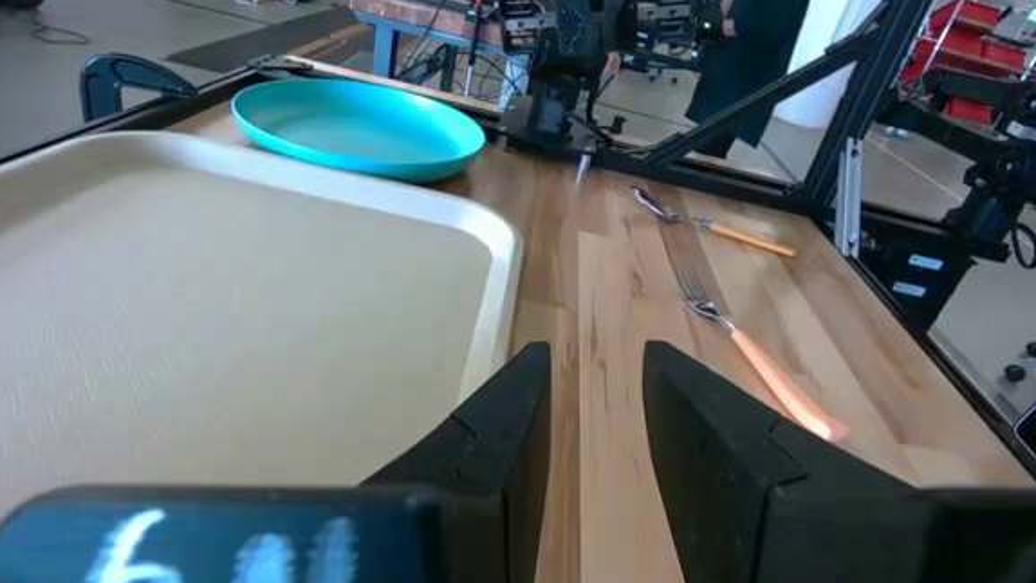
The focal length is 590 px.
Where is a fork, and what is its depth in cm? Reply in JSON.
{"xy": [793, 399], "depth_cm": 39.4}
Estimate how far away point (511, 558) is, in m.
0.06
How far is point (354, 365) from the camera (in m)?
0.33
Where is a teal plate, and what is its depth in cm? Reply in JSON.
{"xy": [369, 129], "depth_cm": 66.4}
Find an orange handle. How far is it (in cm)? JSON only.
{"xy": [769, 370], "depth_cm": 41.9}
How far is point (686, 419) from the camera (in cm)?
8.2
